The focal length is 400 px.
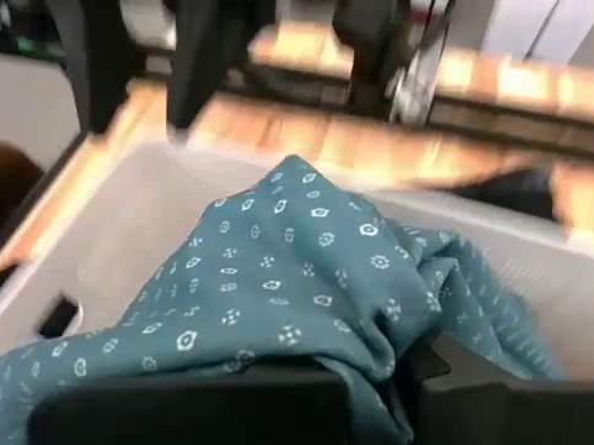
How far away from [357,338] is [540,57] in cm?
199.8

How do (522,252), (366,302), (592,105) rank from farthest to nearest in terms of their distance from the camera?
(592,105) → (522,252) → (366,302)

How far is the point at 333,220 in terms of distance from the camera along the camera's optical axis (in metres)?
0.089

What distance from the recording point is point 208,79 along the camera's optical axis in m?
0.169

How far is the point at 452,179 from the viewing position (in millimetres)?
485

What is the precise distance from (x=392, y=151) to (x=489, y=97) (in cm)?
16.9

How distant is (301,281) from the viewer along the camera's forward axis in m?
0.083

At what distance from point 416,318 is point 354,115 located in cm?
50.6

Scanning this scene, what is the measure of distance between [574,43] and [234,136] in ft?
5.449

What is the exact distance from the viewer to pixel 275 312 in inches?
2.92

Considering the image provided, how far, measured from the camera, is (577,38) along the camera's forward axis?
151.3 cm

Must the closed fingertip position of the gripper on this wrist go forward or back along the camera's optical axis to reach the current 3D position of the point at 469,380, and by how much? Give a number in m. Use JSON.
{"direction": "back", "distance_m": 0.052}

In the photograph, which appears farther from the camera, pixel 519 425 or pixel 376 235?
pixel 376 235

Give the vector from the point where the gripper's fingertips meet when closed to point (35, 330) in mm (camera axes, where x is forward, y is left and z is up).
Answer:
(119, 161, -41)

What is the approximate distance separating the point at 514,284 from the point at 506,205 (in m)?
0.239

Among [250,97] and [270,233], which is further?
[250,97]

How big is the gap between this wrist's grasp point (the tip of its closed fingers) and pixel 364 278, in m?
0.032

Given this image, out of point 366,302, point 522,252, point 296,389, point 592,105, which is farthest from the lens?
point 592,105

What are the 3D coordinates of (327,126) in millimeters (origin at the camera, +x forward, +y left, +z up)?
(548, -42, 131)

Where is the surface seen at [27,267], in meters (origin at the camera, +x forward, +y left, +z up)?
(0.224, 0.146, -0.025)

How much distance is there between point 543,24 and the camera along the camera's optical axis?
1501 millimetres

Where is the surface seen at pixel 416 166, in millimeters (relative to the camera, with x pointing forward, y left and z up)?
(500, -152, 71)

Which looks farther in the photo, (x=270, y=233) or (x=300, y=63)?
(x=300, y=63)

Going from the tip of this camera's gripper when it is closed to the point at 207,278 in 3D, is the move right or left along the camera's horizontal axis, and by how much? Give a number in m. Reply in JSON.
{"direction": "left", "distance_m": 0.034}

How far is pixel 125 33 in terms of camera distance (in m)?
0.201

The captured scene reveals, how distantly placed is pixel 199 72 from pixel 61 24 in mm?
64

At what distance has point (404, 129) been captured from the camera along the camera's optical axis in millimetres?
530
